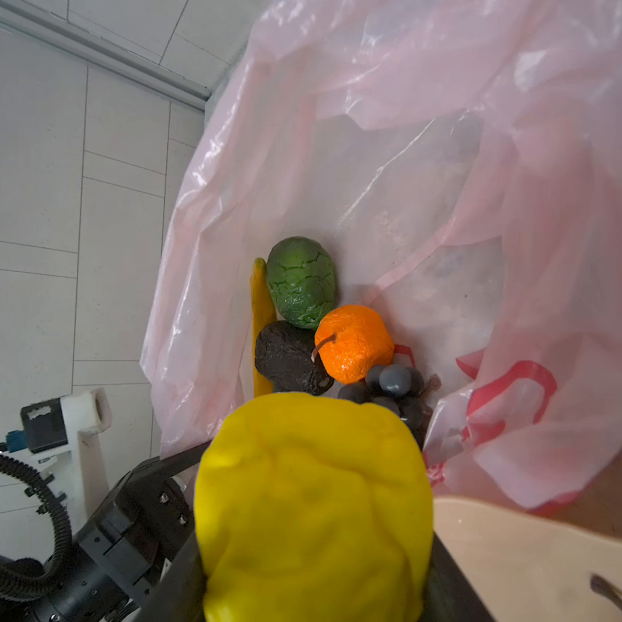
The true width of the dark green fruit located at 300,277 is 5.6 centimetres.
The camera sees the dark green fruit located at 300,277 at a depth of 27.4 centimetres.
